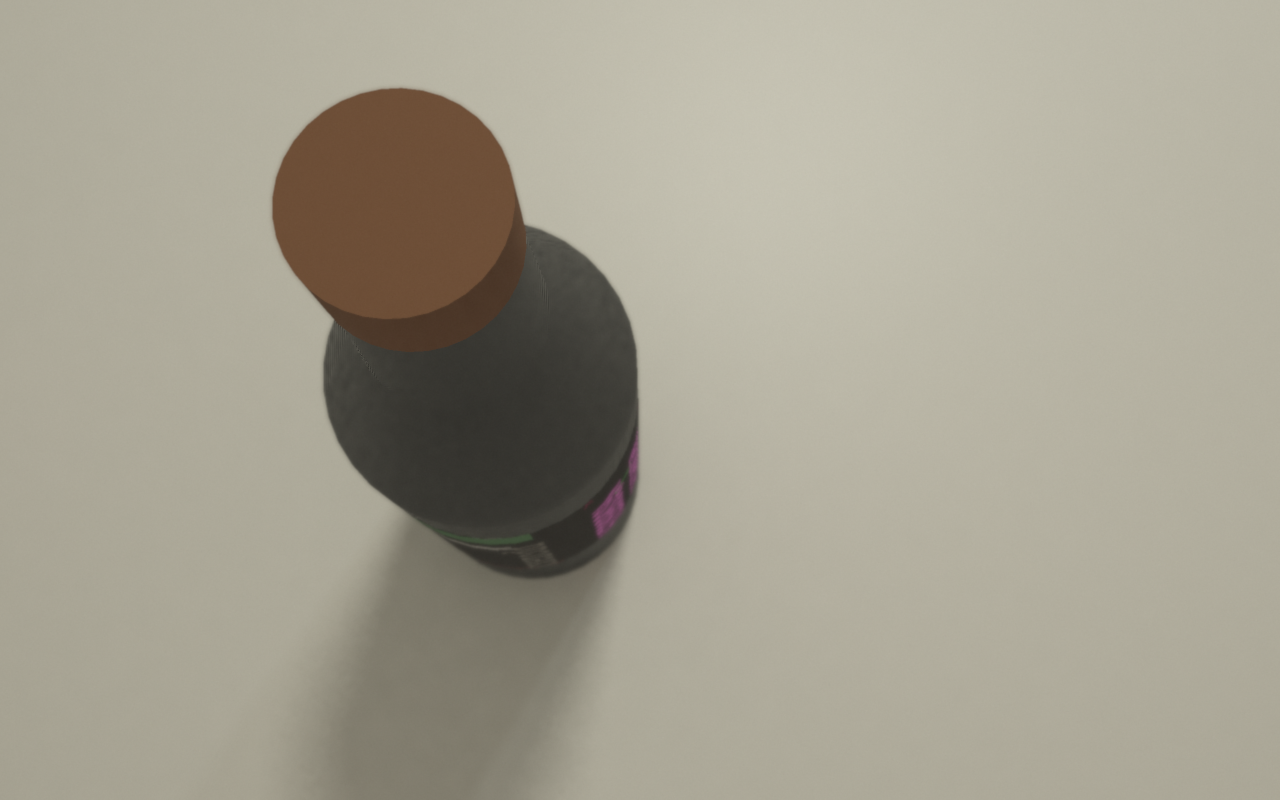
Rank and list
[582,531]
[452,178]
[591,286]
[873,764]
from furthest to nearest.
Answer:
[873,764] → [582,531] → [591,286] → [452,178]

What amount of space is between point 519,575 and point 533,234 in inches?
6.04

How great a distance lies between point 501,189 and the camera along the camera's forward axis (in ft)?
0.552

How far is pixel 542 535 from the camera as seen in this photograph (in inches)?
11.21

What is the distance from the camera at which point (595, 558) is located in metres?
0.388

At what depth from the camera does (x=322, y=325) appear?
403 millimetres

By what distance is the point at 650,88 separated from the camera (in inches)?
16.46

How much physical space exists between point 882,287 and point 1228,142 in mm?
116

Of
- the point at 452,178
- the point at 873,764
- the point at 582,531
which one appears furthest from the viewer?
the point at 873,764

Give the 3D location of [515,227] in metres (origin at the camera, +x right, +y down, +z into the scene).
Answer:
(-0.016, -0.022, 0.171)

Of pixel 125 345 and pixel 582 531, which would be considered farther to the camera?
pixel 125 345

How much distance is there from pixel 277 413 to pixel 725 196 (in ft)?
0.484

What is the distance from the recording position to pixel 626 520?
386 millimetres

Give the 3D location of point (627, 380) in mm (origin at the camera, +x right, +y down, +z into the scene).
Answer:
(-2, -4, 254)

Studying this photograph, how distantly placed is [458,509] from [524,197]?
0.183m

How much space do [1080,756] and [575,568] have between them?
0.150 m

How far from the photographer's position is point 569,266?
24.2 cm

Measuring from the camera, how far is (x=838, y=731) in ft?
1.246

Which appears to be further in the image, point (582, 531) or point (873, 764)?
point (873, 764)

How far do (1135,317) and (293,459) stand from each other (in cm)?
25.1

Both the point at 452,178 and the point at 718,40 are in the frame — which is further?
the point at 718,40

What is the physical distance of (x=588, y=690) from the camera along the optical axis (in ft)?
1.253

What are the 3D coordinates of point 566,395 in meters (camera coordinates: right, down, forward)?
(-0.012, -0.001, 0.232)
